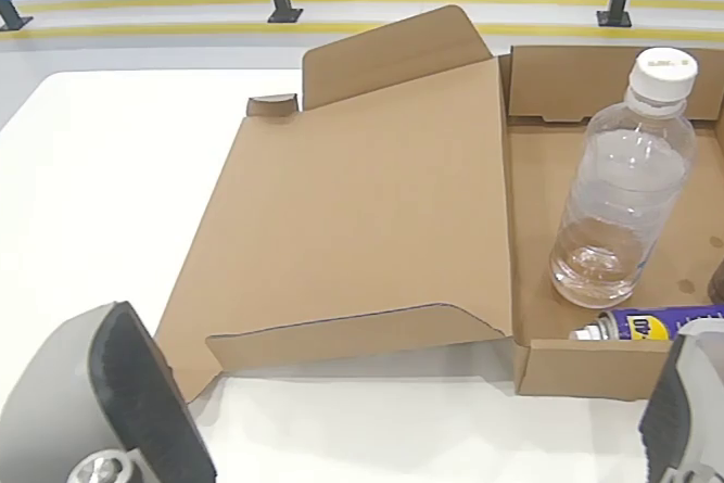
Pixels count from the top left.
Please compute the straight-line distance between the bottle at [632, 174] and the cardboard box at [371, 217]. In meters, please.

0.195 m

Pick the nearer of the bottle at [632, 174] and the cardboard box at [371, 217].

the bottle

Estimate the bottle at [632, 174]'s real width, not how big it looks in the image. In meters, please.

0.059 m

